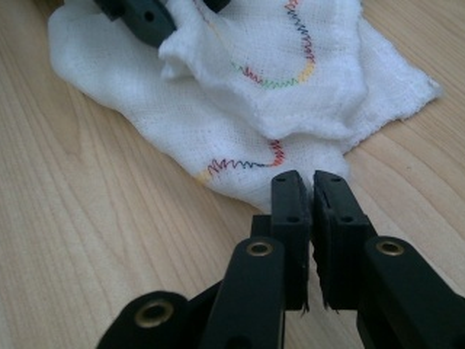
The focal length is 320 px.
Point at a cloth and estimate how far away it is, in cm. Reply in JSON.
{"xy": [278, 51], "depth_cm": 11.7}
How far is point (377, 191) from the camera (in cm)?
13.6
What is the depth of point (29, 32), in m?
0.164
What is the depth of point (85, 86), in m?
0.104
